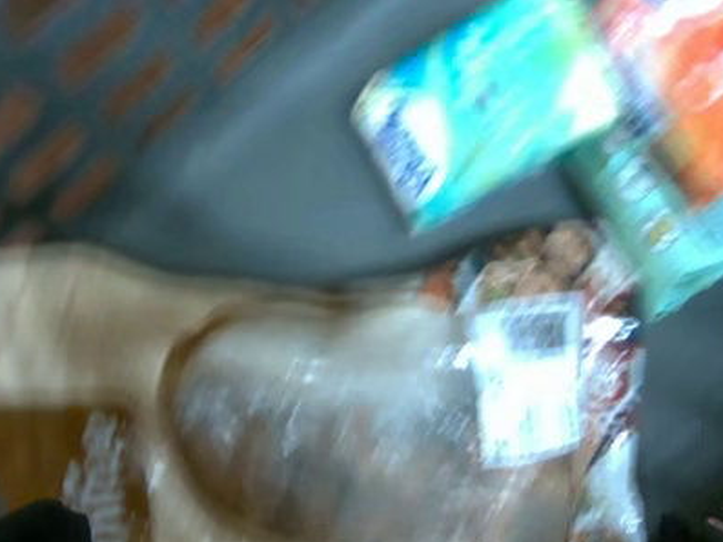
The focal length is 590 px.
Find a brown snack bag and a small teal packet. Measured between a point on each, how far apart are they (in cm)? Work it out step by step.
Brown snack bag: pixel (40, 453), depth ≈ 18.0 cm
Small teal packet: pixel (481, 106), depth ≈ 18.6 cm
Gap across the image ≈ 17.4 cm
Depth gap = 18.6 − 18.0 = 0.6 cm
Straight-line distance = √(gap across the image² + depth gap²) = √(17.4² + 0.6²) = 17.4 cm
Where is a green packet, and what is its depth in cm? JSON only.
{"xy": [689, 246], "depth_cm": 19.0}
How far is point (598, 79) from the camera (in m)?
0.18
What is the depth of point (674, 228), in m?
0.19
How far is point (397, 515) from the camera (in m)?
0.19
